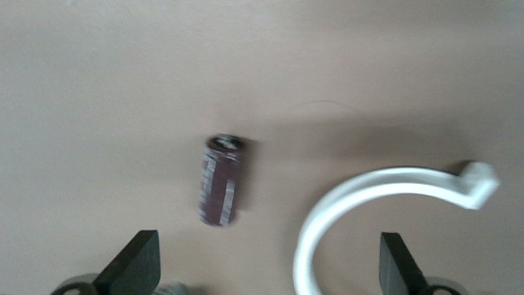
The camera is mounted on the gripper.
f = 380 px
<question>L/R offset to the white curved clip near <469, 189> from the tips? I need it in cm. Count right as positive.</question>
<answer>+13</answer>
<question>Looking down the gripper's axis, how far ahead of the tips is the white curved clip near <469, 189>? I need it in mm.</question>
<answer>88</answer>
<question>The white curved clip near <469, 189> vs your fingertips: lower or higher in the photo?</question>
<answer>higher</answer>
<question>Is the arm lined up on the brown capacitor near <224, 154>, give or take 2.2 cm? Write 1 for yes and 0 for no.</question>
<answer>0</answer>
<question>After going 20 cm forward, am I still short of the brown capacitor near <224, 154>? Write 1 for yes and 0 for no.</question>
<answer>0</answer>
